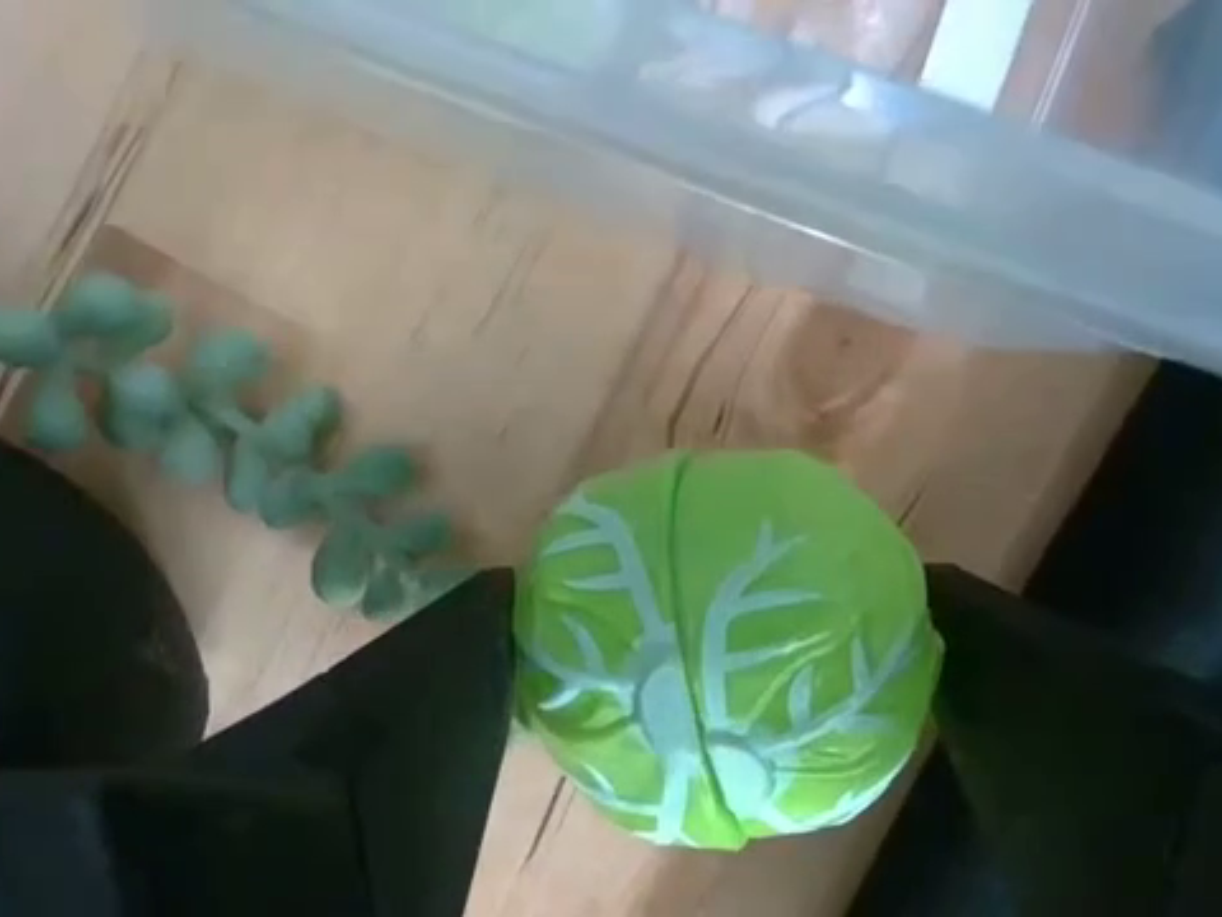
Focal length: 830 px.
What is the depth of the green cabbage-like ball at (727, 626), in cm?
9.3
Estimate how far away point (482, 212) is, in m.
0.124
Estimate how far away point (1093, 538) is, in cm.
11.7
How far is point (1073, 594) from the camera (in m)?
0.116
